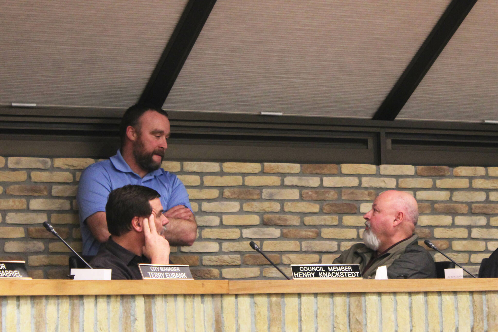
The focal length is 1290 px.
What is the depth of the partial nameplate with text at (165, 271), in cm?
396.5
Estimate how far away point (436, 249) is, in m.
5.809
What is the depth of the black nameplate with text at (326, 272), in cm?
441.4
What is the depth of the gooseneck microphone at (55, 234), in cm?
483.6
